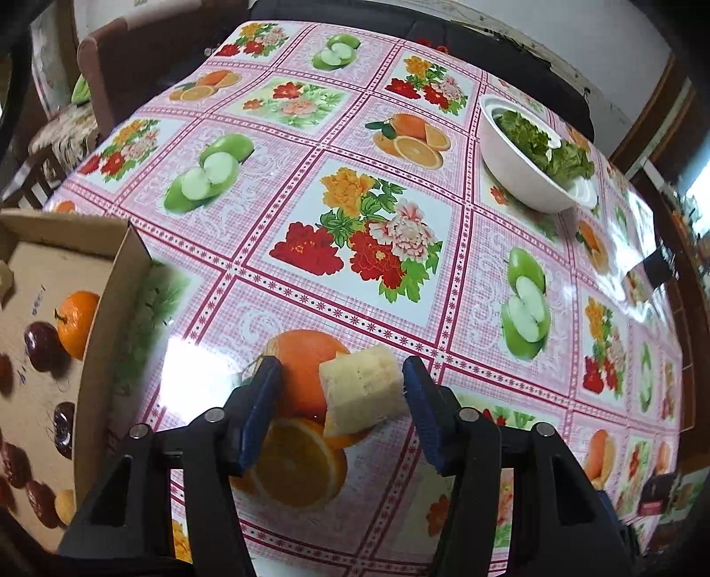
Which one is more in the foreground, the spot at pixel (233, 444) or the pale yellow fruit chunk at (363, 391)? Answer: The spot at pixel (233, 444).
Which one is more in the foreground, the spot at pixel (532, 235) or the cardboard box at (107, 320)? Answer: The cardboard box at (107, 320).
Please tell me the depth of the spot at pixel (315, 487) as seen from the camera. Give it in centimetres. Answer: About 10.3 centimetres.
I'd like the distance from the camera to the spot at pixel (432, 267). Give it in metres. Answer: About 0.162 metres.
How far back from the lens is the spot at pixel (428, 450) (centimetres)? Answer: About 7.1 centimetres.
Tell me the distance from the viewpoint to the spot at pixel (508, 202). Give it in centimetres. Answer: About 20.4 centimetres.
